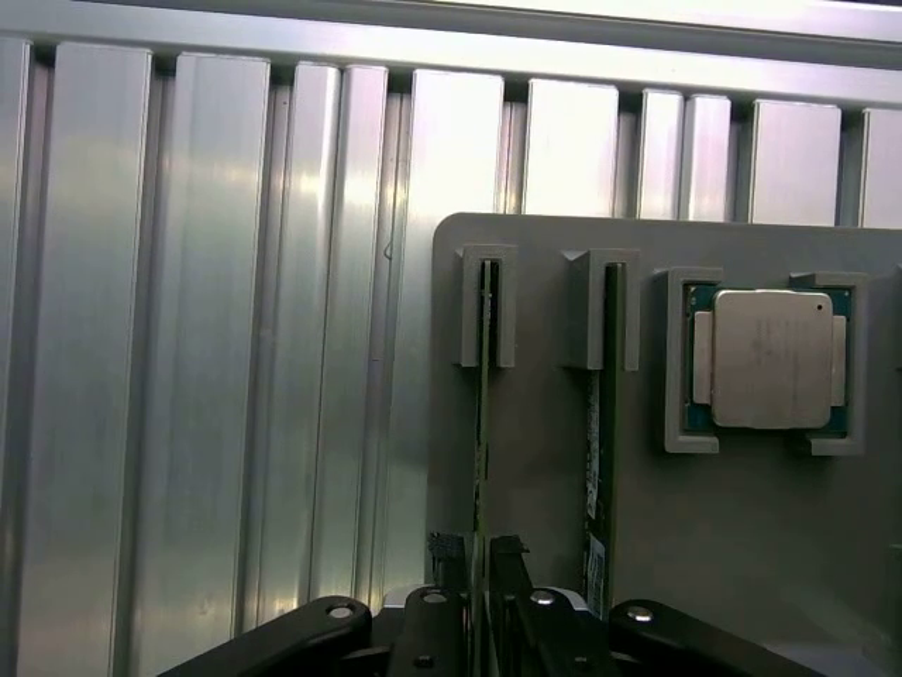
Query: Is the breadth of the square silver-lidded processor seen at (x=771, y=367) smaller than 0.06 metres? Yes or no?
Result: yes
